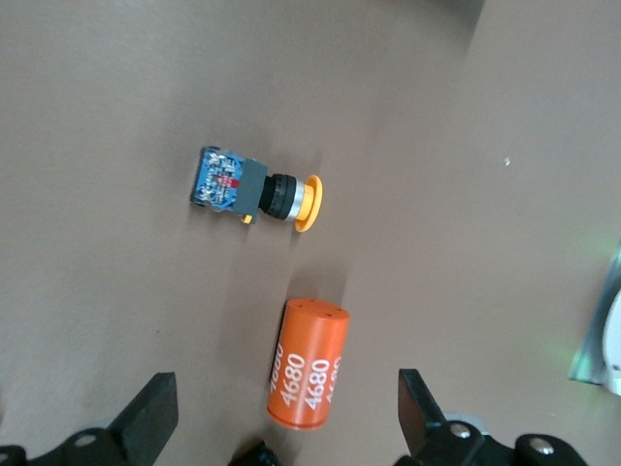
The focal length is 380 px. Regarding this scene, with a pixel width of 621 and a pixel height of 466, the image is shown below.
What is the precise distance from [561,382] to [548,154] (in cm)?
26.0

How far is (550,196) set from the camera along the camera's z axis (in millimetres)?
371

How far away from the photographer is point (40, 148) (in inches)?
8.07

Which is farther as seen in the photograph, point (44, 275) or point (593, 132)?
point (593, 132)

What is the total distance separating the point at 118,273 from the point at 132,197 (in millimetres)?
48

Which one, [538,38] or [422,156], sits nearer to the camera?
[422,156]

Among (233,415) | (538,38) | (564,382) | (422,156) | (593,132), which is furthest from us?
(564,382)

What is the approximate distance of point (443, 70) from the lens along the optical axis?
0.982 feet

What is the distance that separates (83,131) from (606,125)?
0.47 meters

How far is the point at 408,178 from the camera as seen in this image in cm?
30.3

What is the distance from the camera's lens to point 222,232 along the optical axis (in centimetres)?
25.3

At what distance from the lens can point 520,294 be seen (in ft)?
1.24

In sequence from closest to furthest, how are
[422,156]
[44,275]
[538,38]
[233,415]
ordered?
[44,275] → [233,415] → [422,156] → [538,38]

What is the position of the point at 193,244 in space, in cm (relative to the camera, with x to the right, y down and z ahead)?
(-7.9, 0.4, 24.6)

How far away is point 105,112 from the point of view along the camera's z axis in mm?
214

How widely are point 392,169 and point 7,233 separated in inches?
9.95

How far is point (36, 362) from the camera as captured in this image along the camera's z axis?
0.22 metres

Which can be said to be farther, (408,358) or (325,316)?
(408,358)

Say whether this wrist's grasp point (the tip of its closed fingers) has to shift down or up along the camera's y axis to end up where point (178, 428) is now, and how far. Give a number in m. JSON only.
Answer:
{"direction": "down", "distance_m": 0.072}

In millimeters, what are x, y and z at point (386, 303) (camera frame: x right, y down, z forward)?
(61, 55, 314)

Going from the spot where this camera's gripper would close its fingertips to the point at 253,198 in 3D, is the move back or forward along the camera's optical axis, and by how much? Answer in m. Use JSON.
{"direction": "forward", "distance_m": 0.064}

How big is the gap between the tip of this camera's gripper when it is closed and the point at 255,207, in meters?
0.11

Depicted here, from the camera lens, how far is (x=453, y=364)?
35.6 cm

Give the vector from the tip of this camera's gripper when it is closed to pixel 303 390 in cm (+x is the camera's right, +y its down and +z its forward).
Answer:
(0.3, 4.0, 8.6)

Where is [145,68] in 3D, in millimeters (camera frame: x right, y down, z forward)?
(-99, -99, 218)

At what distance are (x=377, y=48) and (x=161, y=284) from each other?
0.23 meters

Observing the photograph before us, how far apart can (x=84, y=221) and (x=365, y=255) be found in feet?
0.64
